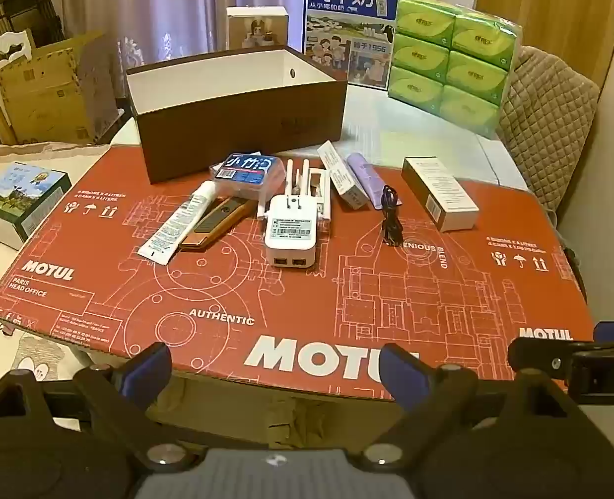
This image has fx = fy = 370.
[INFO] depth of the spot at pixel (x=485, y=340): 36.9 cm
[INFO] the spot at pixel (x=275, y=494) vs the spot at pixel (x=466, y=310) nearer: The spot at pixel (x=275, y=494)
[INFO] the spot at pixel (x=585, y=145) depth from viewpoint: 90.7 cm
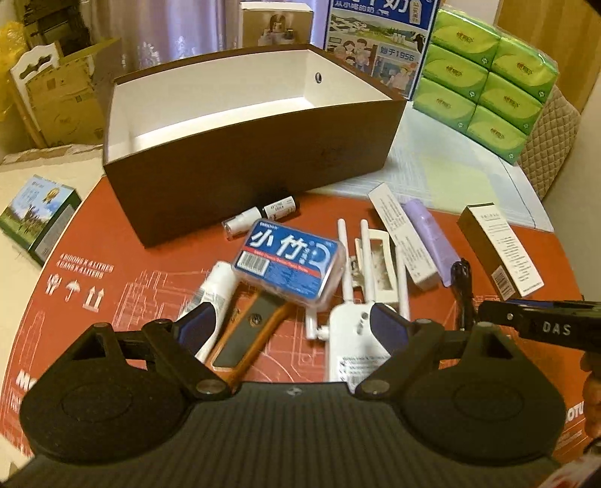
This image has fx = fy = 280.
[INFO] depth of the spot at pixel (x=243, y=135): 23.5 cm
[INFO] the spot at pixel (x=159, y=461) vs the spot at pixel (x=323, y=164) nearer: The spot at pixel (x=159, y=461)
[INFO] the spot at pixel (x=307, y=142) depth from viewpoint: 27.8 cm
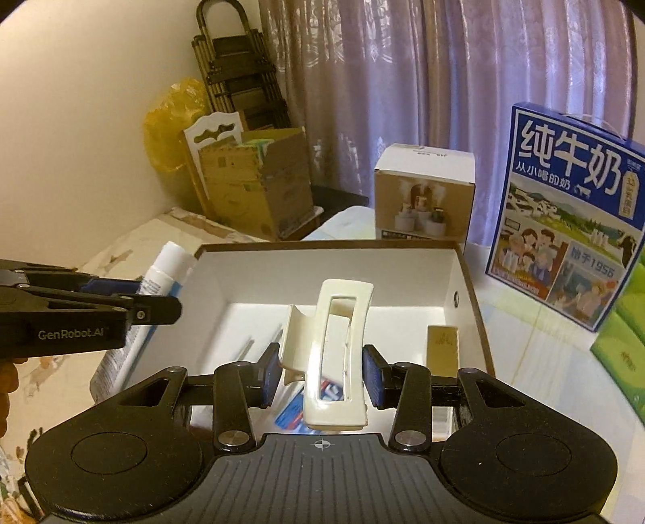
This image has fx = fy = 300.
[INFO] depth of the spot at pixel (x=182, y=172): 140.8 cm
[INFO] the spot at pixel (x=237, y=80) vs the spot at pixel (x=225, y=426) nearer: The spot at pixel (x=225, y=426)
[INFO] the spot at pixel (x=380, y=396) depth from viewpoint: 9.7 cm
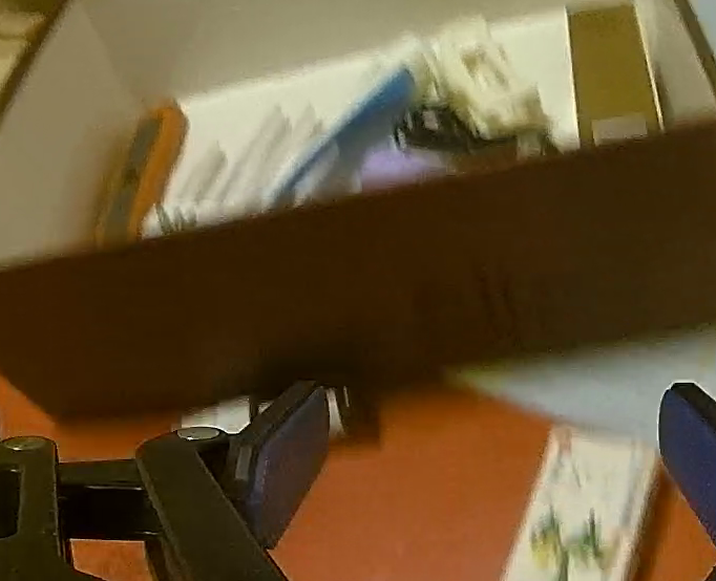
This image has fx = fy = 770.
[INFO] depth of the spot at pixel (x=53, y=101): 43.3 cm
[INFO] the spot at pixel (x=707, y=354) vs the spot at pixel (x=704, y=101) nearer: The spot at pixel (x=704, y=101)
[INFO] the spot at pixel (x=625, y=271) depth from viewpoint: 27.4 cm
